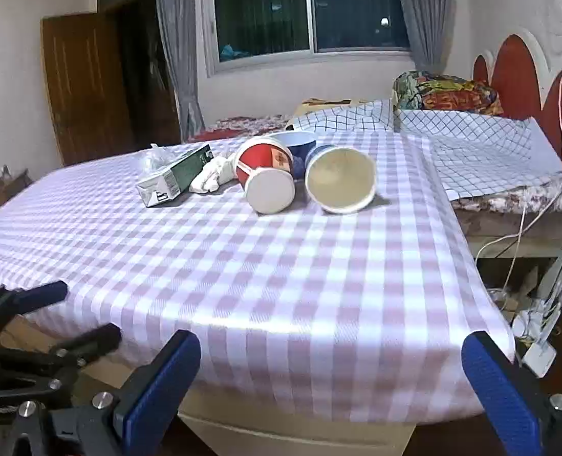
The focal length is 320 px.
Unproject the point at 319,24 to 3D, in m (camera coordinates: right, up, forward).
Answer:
(0.235, 1.576, 2.045)

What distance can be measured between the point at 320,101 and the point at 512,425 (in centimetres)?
195.7

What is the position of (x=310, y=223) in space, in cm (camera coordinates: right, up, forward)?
(2.9, 0.4, 30.1)

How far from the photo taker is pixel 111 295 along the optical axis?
0.801 feet

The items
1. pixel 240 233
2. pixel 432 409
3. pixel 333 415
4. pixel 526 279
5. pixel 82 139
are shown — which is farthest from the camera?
pixel 82 139

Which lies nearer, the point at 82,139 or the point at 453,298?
the point at 453,298

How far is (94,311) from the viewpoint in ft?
0.787

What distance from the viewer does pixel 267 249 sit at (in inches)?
10.75

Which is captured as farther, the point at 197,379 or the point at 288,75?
the point at 288,75

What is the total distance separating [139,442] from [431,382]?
178 mm

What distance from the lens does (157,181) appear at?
1.237 ft

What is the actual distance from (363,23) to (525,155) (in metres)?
1.661

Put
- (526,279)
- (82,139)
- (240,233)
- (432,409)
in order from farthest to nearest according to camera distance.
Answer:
(82,139) → (526,279) → (240,233) → (432,409)

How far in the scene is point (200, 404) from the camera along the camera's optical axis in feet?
0.949

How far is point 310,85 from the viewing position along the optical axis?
7.333ft

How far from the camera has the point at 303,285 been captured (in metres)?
0.224

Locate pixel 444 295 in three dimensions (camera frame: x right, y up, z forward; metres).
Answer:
(0.110, -0.046, 0.189)

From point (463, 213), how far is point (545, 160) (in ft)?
1.598

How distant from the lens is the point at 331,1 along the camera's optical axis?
6.321ft

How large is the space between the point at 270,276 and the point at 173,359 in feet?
0.490

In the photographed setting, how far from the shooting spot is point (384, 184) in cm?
36.0

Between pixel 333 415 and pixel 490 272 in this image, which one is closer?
pixel 333 415

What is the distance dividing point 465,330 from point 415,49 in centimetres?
232.6
